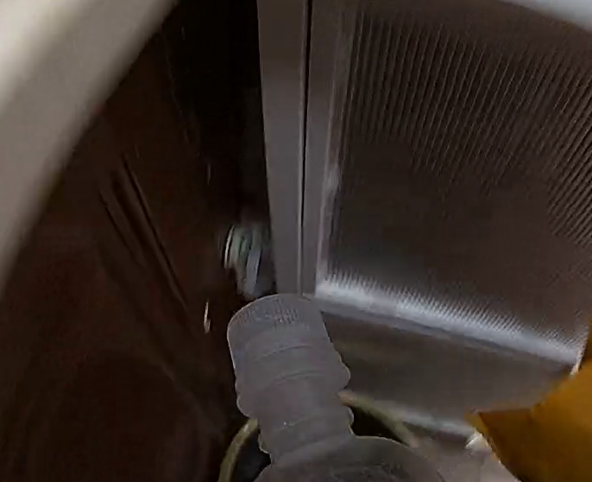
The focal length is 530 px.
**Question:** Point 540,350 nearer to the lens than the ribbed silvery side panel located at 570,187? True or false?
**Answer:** False

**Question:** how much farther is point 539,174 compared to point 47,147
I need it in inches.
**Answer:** 4.4

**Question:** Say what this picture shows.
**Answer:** It shows a close-up of a clear, ringed plastic piece between a dark brown surface and a ribbed silvery panel, with something yellow-orange at the lower right.

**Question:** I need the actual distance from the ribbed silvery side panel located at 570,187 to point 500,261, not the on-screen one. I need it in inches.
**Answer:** 3.6

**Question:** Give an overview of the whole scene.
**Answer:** A translucent, ringed plastic piece that looks like a bottle neck or connector rises from the bottom centre, in front of a rounded rim. A dark brown surface is on the left and a framed, ribbed silvery panel is on the right. Something yellow-orange pokes in at the lower right, and a pale, blurry edge crosses the upper left corner.

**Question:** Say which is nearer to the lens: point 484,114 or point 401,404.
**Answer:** point 484,114

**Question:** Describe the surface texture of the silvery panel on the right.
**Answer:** It is covered in fine, closely spaced parallel ridges.

